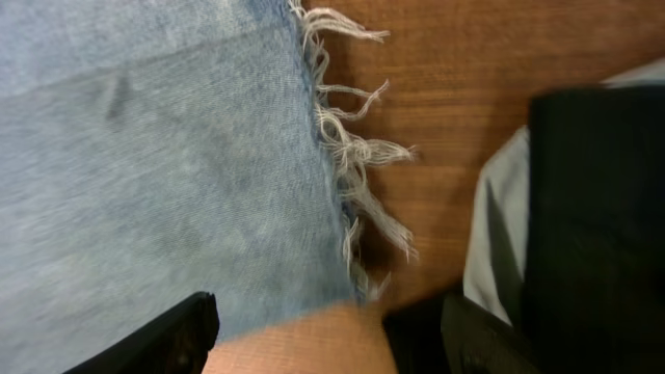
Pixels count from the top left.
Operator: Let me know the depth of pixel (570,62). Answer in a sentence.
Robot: The camera is separated from pixel (570,62) by 4.3 in.
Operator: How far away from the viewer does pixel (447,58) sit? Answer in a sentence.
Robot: Pixel (447,58) has a depth from the camera of 4.6 in.
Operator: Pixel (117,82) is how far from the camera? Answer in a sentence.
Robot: Pixel (117,82) is at a depth of 5.7 in.
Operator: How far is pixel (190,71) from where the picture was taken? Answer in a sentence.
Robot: From the viewpoint of this photo, pixel (190,71) is 5.4 in away.
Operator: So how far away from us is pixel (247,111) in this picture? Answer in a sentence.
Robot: The camera sees pixel (247,111) at a depth of 5.2 in.
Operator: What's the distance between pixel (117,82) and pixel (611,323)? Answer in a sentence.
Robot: The 3D distance between pixel (117,82) and pixel (611,323) comes to 7.6 in.
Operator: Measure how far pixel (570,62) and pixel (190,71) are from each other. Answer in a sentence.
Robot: Pixel (570,62) and pixel (190,71) sit about 5.5 in from each other.
